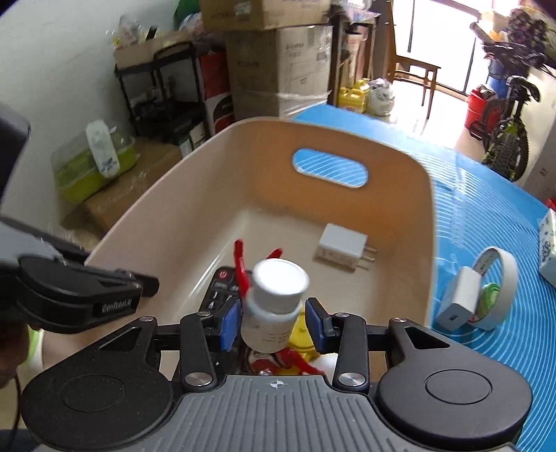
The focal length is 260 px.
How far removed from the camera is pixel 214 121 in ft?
3.287

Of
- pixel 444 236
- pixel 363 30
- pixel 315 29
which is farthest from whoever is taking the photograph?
pixel 363 30

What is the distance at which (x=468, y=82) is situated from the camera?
180.7 centimetres

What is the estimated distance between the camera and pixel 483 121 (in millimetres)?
1089

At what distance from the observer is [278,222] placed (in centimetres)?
31.0

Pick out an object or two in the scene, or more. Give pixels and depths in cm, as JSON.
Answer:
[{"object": "white charger", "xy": [342, 250], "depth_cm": 25.7}, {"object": "beige bin", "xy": [146, 223], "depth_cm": 18.7}, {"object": "white bottle", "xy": [275, 306], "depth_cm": 12.8}, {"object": "white adapter", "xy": [459, 303], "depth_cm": 19.4}]

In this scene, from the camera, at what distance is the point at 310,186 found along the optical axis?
0.284 meters

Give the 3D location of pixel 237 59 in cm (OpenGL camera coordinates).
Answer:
(-14.9, 69.4, -78.1)

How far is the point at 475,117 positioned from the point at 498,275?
194.5 cm

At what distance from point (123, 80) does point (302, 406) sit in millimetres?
1225

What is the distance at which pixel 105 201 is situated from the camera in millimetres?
701

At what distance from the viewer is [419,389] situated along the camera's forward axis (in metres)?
0.049

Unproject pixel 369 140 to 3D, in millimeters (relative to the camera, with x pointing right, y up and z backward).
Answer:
(86, 98, -218)

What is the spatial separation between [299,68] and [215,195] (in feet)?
2.721

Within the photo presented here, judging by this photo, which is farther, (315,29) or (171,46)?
(315,29)

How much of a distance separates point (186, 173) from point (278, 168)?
4.32 inches

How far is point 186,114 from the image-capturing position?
880mm

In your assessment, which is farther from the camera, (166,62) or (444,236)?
(166,62)
